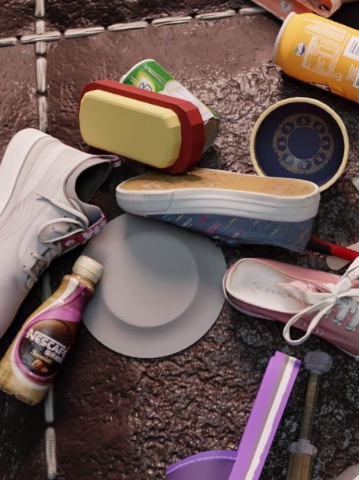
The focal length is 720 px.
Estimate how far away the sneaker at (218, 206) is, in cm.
81.8
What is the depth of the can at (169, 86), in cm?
86.9
